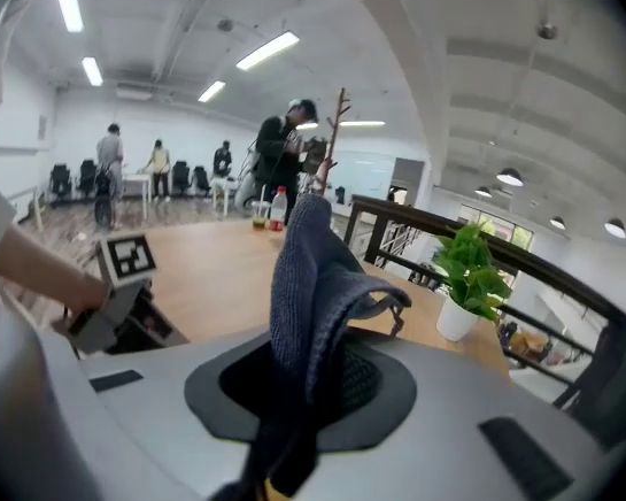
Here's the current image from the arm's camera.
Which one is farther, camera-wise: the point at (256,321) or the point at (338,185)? the point at (338,185)
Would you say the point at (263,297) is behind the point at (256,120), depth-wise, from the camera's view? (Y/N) N
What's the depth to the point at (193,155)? 4.14 m
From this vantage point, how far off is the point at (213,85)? 2.32 m
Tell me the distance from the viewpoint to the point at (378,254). 0.82 m
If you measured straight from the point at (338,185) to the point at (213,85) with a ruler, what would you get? 4.44 m
